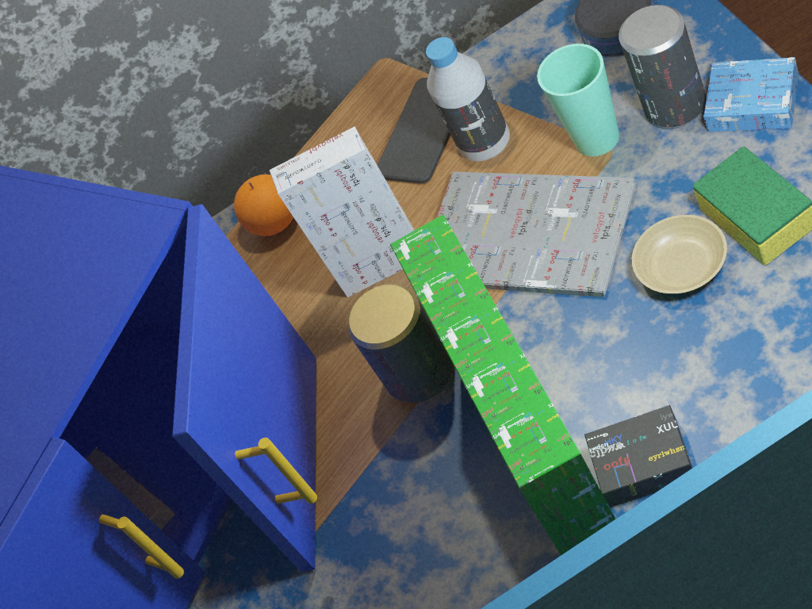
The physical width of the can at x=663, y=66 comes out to 0.06 meters.
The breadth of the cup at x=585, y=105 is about 0.06 meters.
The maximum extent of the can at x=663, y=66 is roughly 0.13 meters.
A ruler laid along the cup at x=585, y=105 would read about 0.12 meters.
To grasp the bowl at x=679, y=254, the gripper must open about 0.09 meters.
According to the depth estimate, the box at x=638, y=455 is 1.39 meters from the camera.
